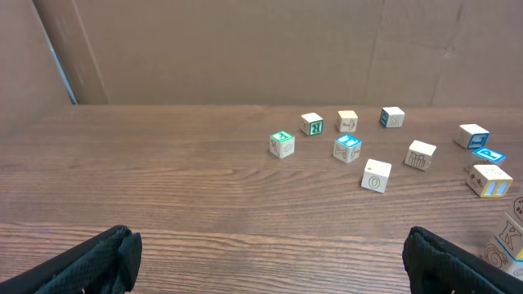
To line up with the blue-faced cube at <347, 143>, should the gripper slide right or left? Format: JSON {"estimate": "right"}
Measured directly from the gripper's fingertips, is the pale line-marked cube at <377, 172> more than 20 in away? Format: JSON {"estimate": false}
